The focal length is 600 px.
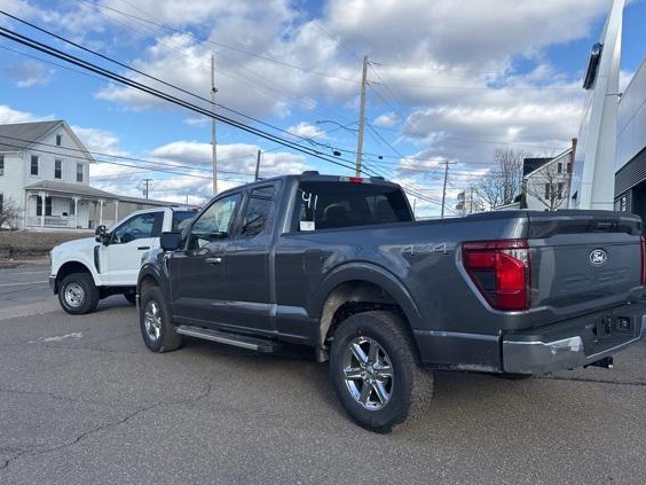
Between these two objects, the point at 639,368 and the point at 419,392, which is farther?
the point at 639,368

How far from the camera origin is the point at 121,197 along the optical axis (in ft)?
166

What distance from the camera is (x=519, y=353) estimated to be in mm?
3644

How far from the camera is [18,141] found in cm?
4196

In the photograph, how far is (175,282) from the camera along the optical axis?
694 centimetres

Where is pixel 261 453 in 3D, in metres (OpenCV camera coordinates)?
(-0.43, 1.47, 4.15)

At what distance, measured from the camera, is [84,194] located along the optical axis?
44337mm

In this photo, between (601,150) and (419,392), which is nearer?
(419,392)

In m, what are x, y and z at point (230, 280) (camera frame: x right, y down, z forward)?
(-0.92, 0.38, 6.01)

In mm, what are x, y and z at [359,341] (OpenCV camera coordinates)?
(281, 766, 4622)

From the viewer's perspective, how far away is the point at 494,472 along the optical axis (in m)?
3.75

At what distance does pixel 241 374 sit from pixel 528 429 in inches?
121

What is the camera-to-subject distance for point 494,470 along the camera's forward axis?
3783mm

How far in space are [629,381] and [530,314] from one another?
112 inches

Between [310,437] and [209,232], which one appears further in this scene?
[209,232]

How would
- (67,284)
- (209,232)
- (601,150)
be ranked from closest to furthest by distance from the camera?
(209,232), (67,284), (601,150)

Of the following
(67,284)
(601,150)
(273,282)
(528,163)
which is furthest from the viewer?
(528,163)

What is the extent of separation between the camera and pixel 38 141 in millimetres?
42366

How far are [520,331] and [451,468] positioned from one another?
39.2 inches

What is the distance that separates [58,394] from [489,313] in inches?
164

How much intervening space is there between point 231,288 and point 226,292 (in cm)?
13

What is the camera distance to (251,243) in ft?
18.8

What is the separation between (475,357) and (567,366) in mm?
606
